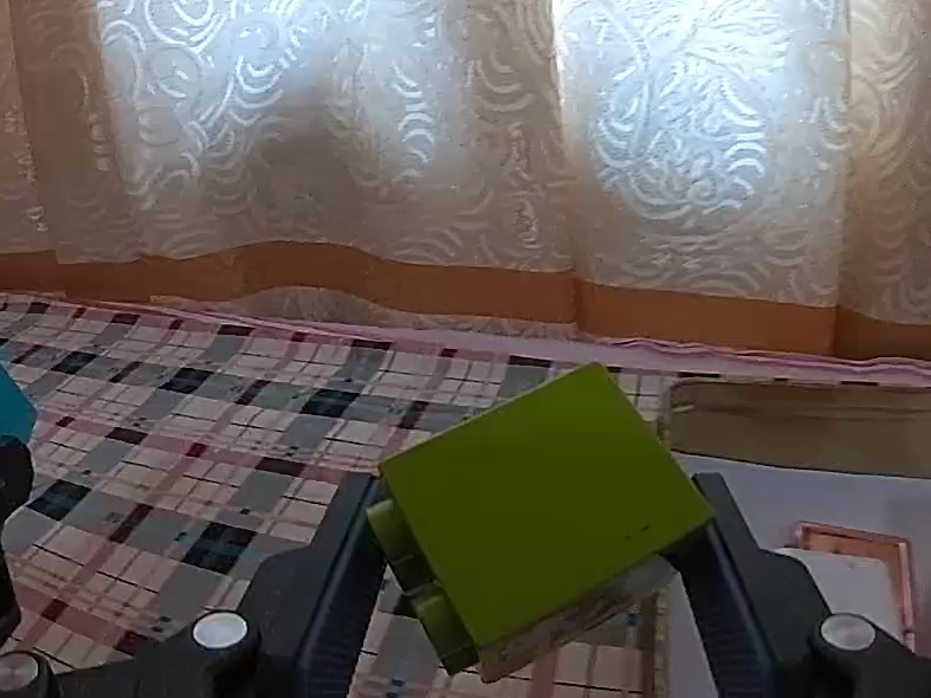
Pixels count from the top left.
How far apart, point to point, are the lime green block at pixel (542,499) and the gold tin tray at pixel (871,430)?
8.2 in
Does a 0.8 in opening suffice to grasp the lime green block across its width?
no
